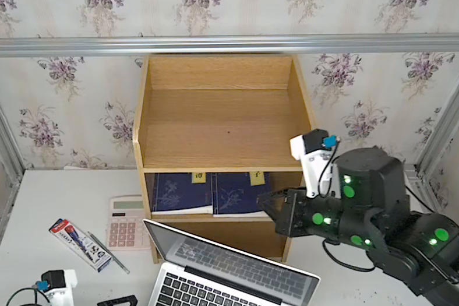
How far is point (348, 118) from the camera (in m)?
1.166
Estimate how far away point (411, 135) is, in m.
1.207
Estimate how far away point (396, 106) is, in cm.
113.9
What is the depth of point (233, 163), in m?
0.792
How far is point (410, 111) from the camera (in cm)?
113.7
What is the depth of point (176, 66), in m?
0.896
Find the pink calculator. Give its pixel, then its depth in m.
(129, 228), 1.069 m
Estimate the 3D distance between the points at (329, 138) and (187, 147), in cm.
32.2
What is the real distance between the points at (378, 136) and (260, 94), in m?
0.455
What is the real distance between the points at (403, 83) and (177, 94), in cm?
58.7
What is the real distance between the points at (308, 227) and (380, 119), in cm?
73.2
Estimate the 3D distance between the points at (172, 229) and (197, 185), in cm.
26.5
